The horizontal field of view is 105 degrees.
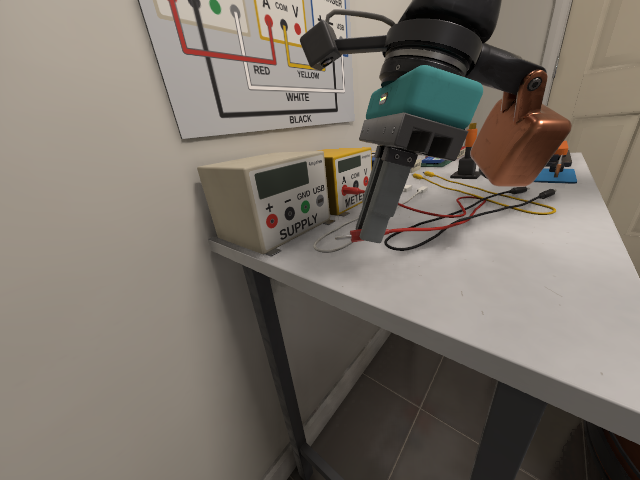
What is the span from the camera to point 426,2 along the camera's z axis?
0.156 meters

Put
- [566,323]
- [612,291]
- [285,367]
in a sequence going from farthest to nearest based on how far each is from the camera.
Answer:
[285,367] → [612,291] → [566,323]

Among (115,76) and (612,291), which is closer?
(612,291)

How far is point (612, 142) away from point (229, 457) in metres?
1.966

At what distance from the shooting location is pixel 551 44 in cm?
117.6

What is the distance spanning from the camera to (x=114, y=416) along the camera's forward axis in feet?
1.153

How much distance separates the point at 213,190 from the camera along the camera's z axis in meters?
0.343

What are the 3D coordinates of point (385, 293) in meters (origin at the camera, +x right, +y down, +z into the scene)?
(0.060, 0.049, 0.226)

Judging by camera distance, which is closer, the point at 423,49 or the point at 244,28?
the point at 423,49

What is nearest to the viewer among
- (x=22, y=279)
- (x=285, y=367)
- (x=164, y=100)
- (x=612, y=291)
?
(x=612, y=291)

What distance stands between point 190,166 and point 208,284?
194 millimetres

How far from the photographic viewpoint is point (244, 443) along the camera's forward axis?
0.565 metres

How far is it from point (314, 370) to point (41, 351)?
0.602 metres

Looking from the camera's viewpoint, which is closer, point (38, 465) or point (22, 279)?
point (22, 279)

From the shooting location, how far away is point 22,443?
28.5 cm

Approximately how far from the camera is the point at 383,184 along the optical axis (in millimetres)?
208

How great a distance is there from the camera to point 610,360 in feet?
0.482

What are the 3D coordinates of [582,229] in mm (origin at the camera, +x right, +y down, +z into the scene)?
(315, -13, 296)

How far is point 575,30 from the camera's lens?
1.126 meters

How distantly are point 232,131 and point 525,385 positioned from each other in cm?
44.9

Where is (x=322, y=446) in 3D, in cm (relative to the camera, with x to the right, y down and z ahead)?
(0.8, 64.7, 77.2)

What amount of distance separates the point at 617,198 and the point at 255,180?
1838 mm

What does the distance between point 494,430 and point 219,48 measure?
0.556 m
